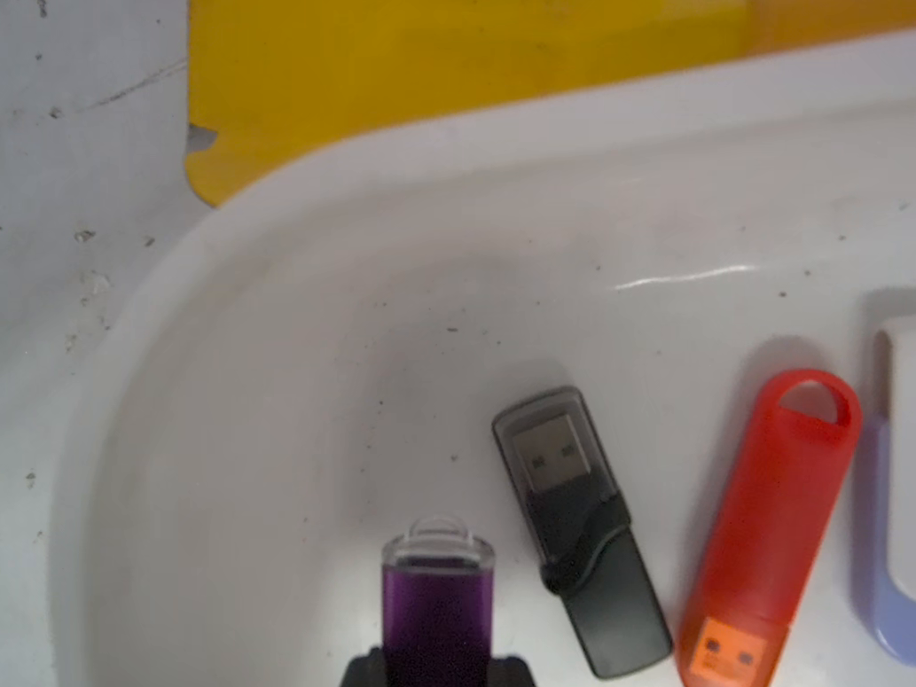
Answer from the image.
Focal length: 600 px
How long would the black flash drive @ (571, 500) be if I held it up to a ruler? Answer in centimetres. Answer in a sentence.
The overall length of the black flash drive @ (571, 500) works out to 5.6 cm.
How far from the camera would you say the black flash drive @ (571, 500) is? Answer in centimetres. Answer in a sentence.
Seen from the camera, the black flash drive @ (571, 500) lies at a depth of 11.8 cm.
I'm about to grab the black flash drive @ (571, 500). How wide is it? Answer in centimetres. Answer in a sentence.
The real-world width of the black flash drive @ (571, 500) is close to 1.9 cm.
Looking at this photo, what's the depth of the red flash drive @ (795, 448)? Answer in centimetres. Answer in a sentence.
The red flash drive @ (795, 448) is at a depth of 11.2 cm.
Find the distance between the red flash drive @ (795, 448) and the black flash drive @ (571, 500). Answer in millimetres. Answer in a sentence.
The distance separating the red flash drive @ (795, 448) and the black flash drive @ (571, 500) is roughly 42 mm.
